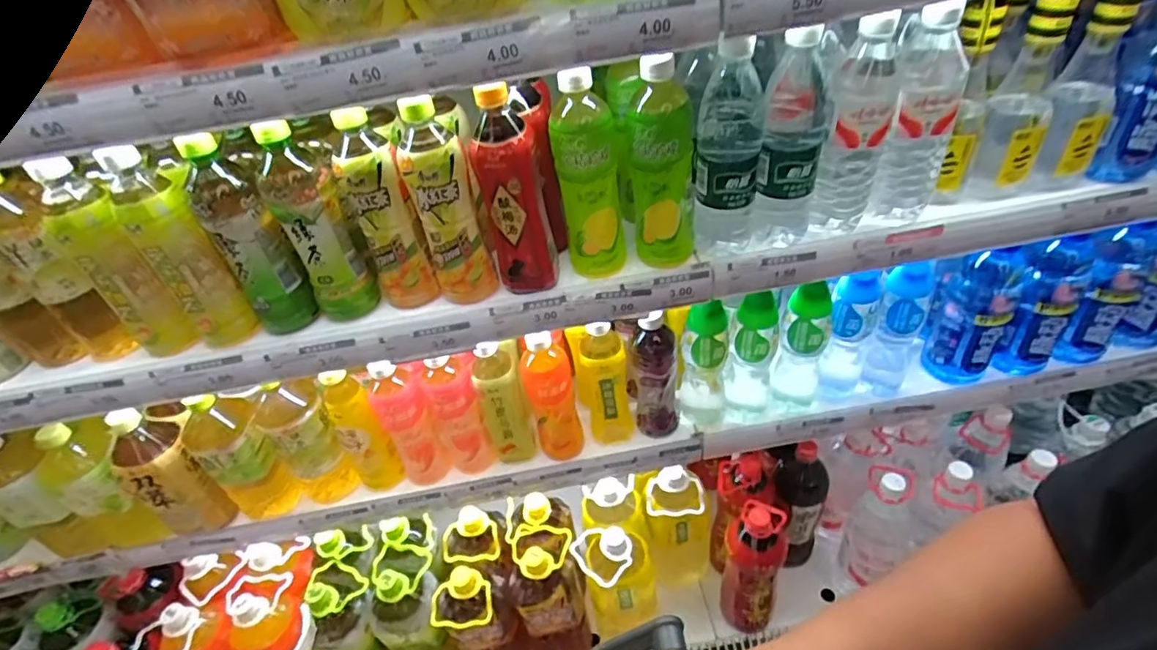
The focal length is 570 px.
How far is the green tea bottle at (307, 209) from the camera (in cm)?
59.8
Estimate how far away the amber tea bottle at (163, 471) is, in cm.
75.9
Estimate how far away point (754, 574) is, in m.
0.870
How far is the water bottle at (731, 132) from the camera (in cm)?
56.6
